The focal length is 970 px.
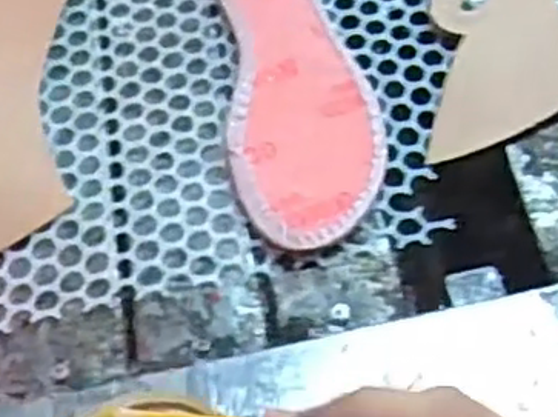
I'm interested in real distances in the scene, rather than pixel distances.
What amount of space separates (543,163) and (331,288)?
5.04 inches

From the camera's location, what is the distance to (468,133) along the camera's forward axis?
1.651ft

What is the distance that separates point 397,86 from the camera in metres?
0.521

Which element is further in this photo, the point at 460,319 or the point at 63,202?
the point at 63,202

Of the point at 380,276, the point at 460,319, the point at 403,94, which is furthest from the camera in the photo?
the point at 403,94

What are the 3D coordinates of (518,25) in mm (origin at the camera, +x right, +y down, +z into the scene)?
(132, -101, 526)

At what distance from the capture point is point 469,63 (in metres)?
0.520

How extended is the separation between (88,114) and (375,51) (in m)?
0.162

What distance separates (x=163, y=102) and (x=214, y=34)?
0.054m

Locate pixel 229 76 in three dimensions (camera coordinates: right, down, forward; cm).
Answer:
(-2.7, -7.4, 54.2)

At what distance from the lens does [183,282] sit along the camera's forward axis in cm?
47.5

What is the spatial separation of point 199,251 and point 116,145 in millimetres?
84

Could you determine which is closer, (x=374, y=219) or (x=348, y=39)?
(x=374, y=219)

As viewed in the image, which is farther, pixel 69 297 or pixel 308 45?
pixel 308 45

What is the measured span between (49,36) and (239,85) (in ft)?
0.394

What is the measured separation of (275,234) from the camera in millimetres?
471

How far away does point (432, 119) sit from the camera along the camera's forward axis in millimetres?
512

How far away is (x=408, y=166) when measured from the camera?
0.502 metres

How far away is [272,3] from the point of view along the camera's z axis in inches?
21.90

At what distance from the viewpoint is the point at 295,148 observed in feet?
1.657

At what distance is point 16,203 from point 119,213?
0.053m

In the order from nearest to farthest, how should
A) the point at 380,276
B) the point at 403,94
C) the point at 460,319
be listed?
the point at 460,319 → the point at 380,276 → the point at 403,94

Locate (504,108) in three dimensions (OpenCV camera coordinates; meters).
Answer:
(0.119, -0.053, 0.505)
